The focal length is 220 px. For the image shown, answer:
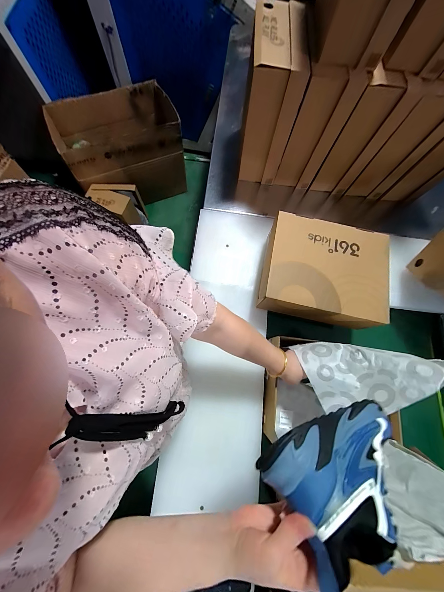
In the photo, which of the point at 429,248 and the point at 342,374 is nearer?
the point at 342,374

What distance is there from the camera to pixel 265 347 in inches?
16.63

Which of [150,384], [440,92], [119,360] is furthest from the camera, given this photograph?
[440,92]

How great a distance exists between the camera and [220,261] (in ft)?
2.151

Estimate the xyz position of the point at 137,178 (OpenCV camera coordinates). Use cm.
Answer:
(-46.8, -65.5, 120.9)

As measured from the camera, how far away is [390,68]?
45.8 centimetres

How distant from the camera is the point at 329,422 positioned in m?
0.288

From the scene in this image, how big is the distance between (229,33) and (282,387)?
4.813 ft

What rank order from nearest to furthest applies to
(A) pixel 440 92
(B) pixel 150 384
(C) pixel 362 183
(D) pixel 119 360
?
1. (D) pixel 119 360
2. (B) pixel 150 384
3. (A) pixel 440 92
4. (C) pixel 362 183

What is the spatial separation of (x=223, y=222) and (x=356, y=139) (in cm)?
40.7

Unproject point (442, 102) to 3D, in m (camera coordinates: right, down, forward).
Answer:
(0.472, -0.412, 0.465)

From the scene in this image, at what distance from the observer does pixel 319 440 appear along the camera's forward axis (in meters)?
0.262

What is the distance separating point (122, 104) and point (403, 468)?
73.55 inches

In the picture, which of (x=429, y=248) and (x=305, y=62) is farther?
(x=429, y=248)

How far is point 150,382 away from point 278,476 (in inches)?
6.92

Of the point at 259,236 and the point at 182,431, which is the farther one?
the point at 259,236

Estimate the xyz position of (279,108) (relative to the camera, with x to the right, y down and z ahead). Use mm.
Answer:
(160, -516, 601)

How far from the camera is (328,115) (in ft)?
1.732

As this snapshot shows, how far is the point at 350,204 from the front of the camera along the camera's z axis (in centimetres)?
77.4

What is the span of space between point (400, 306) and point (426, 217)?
0.349m

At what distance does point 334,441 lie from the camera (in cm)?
26.6

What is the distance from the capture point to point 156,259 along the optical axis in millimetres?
242

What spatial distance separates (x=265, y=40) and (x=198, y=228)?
17.18 inches
